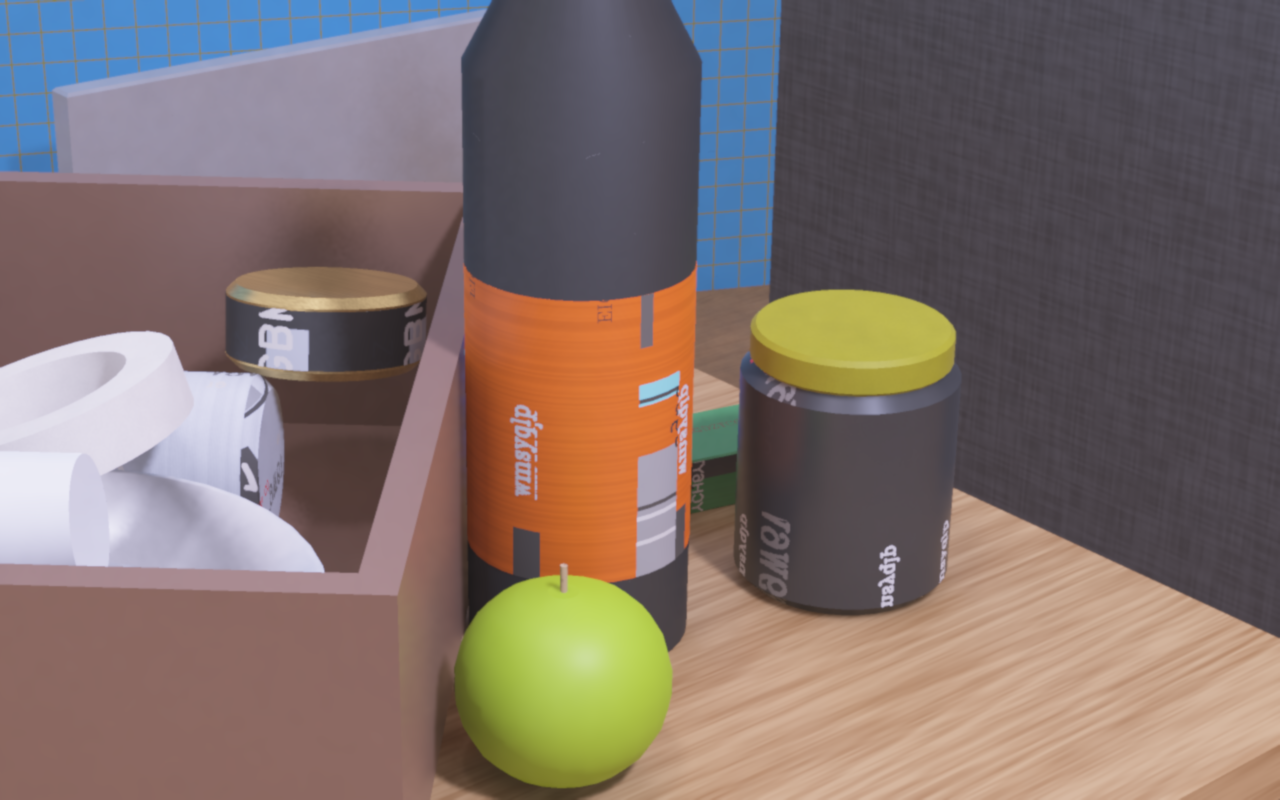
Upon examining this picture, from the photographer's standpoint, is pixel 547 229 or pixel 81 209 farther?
pixel 81 209

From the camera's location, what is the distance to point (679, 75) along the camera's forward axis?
2.783ft

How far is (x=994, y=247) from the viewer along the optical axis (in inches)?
58.43

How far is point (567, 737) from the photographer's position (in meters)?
0.814

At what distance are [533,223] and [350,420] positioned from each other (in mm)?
302

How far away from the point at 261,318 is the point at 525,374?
15.8 cm

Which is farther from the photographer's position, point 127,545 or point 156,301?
point 156,301

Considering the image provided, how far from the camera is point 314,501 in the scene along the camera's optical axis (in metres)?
1.054

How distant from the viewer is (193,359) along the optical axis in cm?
111.9

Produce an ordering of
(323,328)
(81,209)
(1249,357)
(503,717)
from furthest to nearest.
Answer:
(1249,357) > (81,209) > (323,328) > (503,717)

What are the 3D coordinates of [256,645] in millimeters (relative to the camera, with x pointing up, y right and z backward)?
(-76, -118, -736)

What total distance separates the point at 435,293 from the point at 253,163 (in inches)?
78.96

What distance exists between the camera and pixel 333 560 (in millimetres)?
1002

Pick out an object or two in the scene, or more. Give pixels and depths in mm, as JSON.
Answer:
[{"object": "jar", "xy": [846, 451], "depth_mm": 936}]

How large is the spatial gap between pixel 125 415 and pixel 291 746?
0.588 feet

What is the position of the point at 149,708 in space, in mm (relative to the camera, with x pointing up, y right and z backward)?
(-96, -153, -746)

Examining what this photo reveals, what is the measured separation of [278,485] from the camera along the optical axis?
1.019 metres

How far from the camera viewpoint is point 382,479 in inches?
42.34
